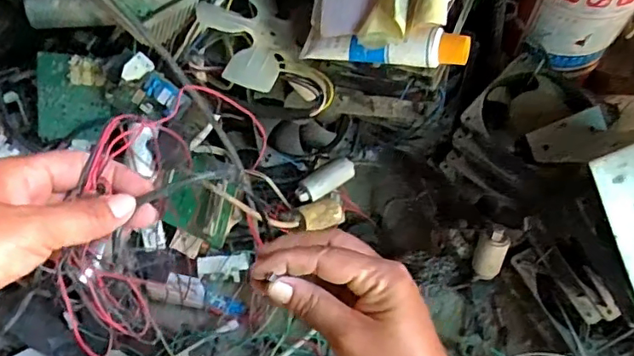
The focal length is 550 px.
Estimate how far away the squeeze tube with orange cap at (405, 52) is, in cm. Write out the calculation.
Endpoints: (302, 47), (470, 47)
Physical size ~ 15.1 cm
Size in pixels = 470 - 302 = 168 px
Distance from the camera = focal length * physical size / size in pixels = 550 * 15.1 / 168 = 49.4 cm
